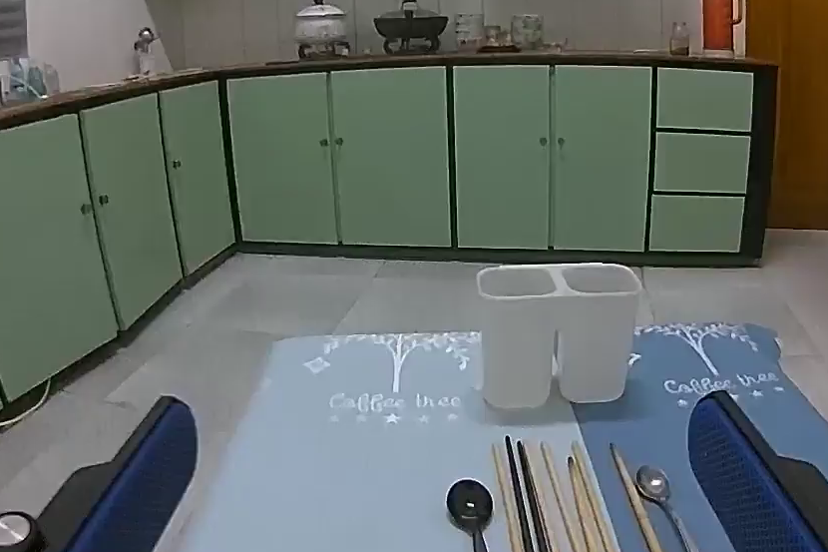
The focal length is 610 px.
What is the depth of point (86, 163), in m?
1.566
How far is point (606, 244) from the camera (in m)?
2.250
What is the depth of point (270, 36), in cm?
279.7
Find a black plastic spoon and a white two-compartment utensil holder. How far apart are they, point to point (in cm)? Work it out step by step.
Black plastic spoon: at (467, 500), depth: about 43.7 cm
White two-compartment utensil holder: at (572, 315), depth: about 54.6 cm
Difference across the image: about 16.2 cm
Depth difference = 54.6 - 43.7 = 10.9 cm
Straight-line distance = sqrt(difference across the image^2 + depth difference^2) = sqrt(16.2^2 + 10.9^2) = 19.5 cm
